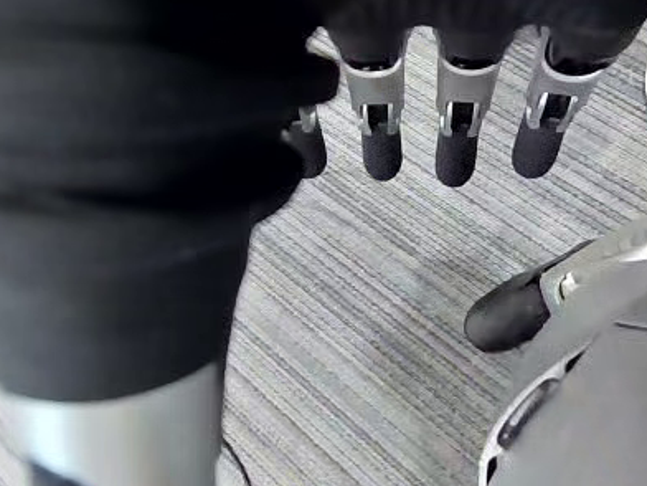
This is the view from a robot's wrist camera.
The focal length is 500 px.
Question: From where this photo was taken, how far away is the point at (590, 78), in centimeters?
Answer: Around 12.3 centimeters.

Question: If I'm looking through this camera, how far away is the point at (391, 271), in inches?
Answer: Estimated at 23.9 inches.

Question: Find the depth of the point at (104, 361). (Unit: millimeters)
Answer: It's 64 millimeters away.

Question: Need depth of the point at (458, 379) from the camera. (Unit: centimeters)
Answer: That's 56.2 centimeters.

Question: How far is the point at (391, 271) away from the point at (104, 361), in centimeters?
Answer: My estimate is 55.5 centimeters.

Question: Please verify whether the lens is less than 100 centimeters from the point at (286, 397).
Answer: yes

